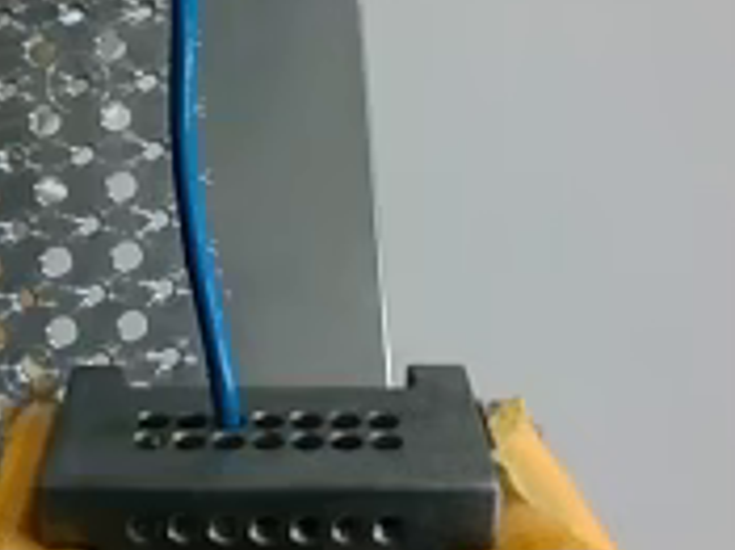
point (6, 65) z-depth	13.7 in
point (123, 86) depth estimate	13.9 in
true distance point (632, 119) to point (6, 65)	7.3 in
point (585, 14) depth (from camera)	15.3 in
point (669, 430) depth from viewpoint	15.8 in
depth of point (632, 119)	15.5 in
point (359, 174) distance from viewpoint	14.4 in
